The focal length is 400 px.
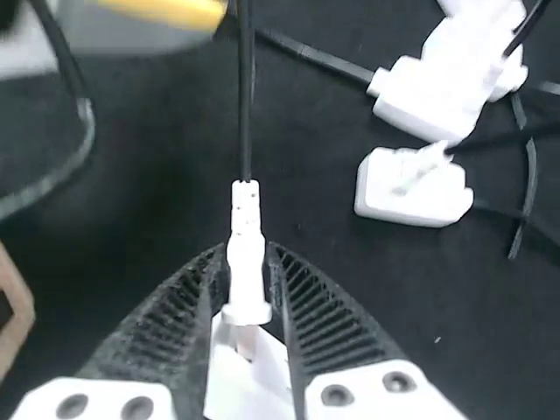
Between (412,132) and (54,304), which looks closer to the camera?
(54,304)

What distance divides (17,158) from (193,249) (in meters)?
0.094

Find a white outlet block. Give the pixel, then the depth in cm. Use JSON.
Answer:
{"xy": [411, 188], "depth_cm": 18.0}

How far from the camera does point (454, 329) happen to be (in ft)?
0.642

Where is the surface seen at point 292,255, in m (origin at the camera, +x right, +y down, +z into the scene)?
(0.006, 0.016, 0.125)

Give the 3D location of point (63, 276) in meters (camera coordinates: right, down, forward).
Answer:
(-0.095, 0.033, 0.179)

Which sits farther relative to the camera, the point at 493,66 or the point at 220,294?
the point at 493,66

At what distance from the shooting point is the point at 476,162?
0.716ft

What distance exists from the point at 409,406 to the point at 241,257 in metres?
0.063

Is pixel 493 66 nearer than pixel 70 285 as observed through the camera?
No

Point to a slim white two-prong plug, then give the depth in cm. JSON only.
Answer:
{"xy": [245, 262], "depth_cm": 12.1}

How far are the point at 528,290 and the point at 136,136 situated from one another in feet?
0.701

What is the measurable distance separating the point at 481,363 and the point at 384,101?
13.9 centimetres

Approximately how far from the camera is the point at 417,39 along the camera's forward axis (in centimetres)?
23.2

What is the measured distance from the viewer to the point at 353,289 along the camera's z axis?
19.4cm

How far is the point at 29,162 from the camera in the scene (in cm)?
18.8

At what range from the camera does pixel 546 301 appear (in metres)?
0.205

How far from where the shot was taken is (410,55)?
22.9cm

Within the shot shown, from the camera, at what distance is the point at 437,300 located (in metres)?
0.198
